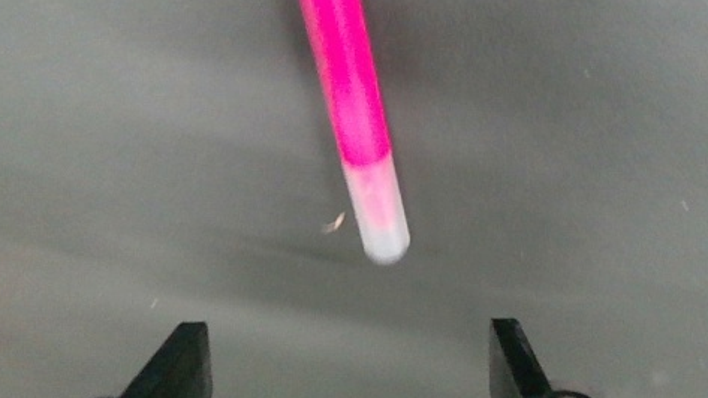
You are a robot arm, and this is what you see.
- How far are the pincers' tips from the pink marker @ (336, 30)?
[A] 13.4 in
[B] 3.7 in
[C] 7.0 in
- B
